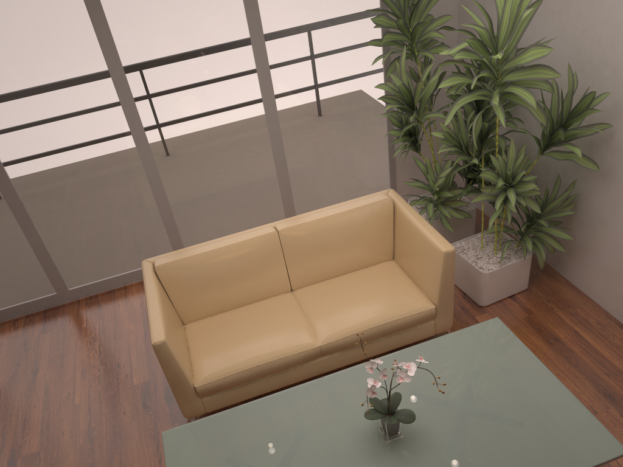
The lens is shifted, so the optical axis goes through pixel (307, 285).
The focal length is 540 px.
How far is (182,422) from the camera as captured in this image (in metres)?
3.38

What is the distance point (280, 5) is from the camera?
3.81 m

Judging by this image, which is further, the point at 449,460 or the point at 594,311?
the point at 594,311

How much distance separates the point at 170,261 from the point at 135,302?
1.31 metres

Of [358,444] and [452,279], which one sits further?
[452,279]

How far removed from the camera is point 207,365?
10.4 feet

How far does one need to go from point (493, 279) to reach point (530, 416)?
1.46 metres

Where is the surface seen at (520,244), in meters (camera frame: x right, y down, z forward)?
(1.52, -0.30, 3.84)

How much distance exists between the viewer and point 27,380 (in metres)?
3.90

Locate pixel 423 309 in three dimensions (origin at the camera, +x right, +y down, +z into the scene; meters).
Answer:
(0.71, 0.14, 3.30)

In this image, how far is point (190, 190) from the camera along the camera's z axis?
4.37 m

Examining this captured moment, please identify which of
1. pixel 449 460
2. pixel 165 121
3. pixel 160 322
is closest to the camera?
pixel 449 460

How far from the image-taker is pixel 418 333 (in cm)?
339

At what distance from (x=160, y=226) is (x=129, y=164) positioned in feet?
1.91

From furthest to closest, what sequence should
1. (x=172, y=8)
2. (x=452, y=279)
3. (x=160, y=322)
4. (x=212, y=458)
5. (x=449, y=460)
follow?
(x=172, y=8), (x=452, y=279), (x=160, y=322), (x=212, y=458), (x=449, y=460)

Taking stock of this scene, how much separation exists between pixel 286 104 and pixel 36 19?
1.77 m

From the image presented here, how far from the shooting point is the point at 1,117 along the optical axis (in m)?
3.66

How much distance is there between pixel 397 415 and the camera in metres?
2.31

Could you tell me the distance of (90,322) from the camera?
14.2ft

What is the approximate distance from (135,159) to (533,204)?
112 inches

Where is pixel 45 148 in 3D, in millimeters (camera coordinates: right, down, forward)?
(-1878, -988, 3856)

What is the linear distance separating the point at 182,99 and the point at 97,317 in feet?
6.10

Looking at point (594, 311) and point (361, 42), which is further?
point (361, 42)
